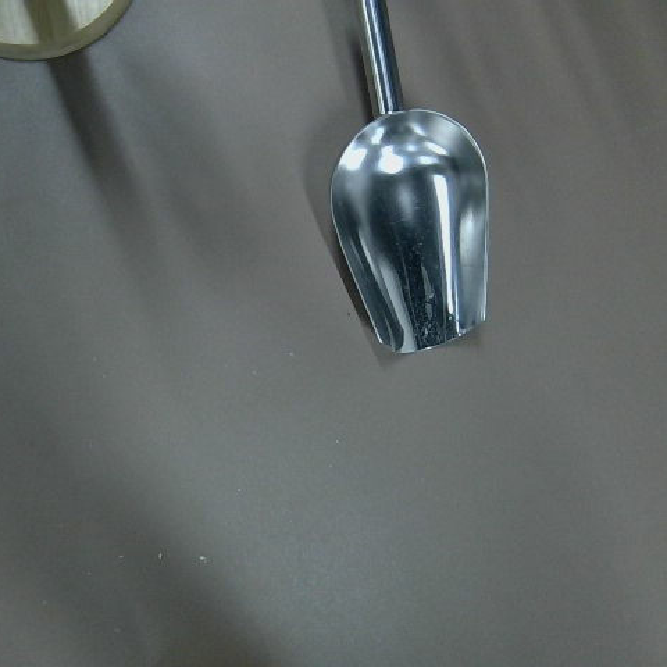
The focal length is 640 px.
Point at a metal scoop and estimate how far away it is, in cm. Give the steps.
Position in the image: (410, 200)
Endpoints: (334, 176), (485, 176)
Apparent size = 485 − 334 = 151 px
Physical size ≈ 9.1 cm
Distance = focal length × physical size ÷ apparent size = 640 × 9.1 ÷ 151 = 38.6 cm
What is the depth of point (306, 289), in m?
0.41
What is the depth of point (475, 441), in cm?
41.9
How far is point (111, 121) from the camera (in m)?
0.41
